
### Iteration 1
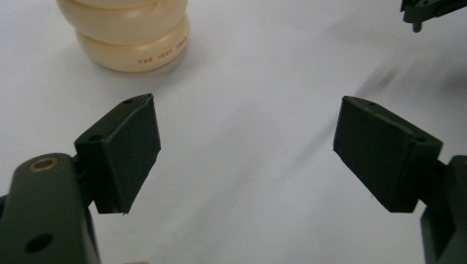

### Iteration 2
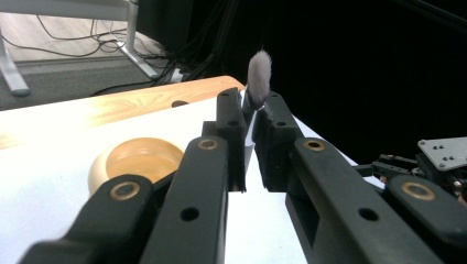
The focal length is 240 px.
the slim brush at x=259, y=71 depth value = 8.8 cm
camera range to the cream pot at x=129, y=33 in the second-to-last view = 18.1 cm
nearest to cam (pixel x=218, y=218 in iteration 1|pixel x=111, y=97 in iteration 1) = pixel x=218, y=218 in iteration 1
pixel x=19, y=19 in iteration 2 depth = 168.7 cm
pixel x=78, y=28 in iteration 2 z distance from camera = 190.9 cm
